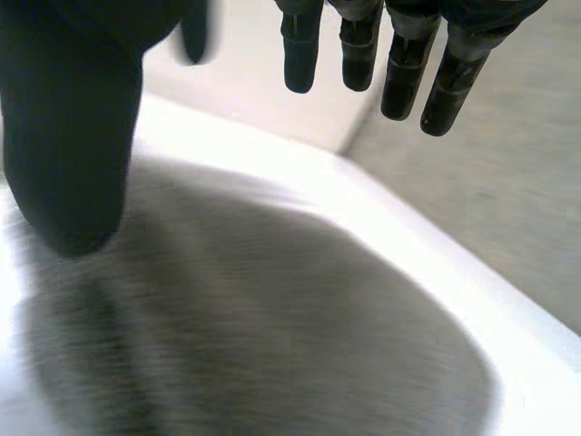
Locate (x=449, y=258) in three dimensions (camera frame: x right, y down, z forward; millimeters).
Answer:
(256, 68, 561)

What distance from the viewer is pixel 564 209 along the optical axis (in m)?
0.539

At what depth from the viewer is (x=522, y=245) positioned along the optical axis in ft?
1.885

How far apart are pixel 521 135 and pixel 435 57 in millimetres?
251

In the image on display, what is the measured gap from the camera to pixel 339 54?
0.727 metres

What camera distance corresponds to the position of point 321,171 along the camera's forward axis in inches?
27.03

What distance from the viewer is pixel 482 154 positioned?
0.641 meters

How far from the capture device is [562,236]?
537mm

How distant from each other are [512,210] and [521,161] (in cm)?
8.3

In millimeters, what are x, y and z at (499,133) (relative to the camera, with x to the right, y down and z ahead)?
(372, -144, 622)

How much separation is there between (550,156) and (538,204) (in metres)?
0.078

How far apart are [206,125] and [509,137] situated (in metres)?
0.520

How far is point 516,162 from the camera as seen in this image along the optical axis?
0.597 meters

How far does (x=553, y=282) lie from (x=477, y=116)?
0.312 metres

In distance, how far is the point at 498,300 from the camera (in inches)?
19.54

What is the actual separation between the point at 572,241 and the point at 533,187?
99 millimetres

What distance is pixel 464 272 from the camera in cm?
53.5

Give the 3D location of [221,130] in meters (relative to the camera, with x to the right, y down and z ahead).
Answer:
(-0.115, -0.149, 0.630)
